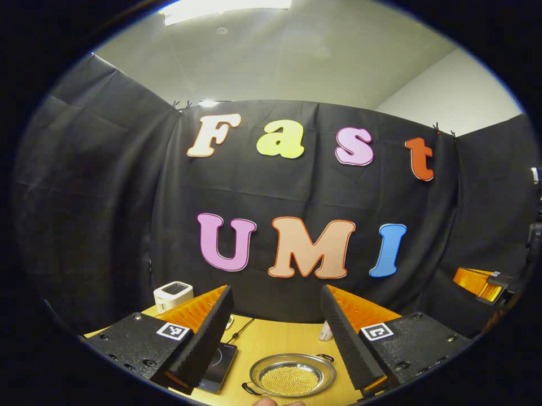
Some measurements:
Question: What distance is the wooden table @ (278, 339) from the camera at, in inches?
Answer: About 22.2 in

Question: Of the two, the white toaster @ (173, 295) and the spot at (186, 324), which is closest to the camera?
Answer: The spot at (186, 324)

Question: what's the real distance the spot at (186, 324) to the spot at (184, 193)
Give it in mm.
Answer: About 857 mm

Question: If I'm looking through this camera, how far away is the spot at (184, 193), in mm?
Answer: About 832 mm

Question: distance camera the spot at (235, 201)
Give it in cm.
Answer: About 77.7 cm

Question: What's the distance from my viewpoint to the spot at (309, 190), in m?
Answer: About 0.723 m

